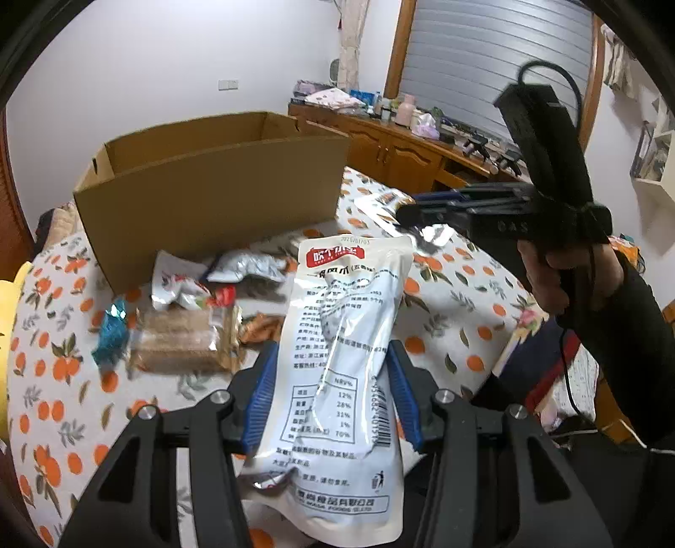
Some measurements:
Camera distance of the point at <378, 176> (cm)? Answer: 158.5 cm or so.
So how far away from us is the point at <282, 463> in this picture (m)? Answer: That's 0.071 m.
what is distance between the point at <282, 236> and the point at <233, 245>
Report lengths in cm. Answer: They're about 7.0 cm apart.
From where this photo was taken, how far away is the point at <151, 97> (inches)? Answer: About 45.4 in from the camera.
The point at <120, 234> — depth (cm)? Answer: About 17.6 cm.
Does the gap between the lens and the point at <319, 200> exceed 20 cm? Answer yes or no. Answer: yes
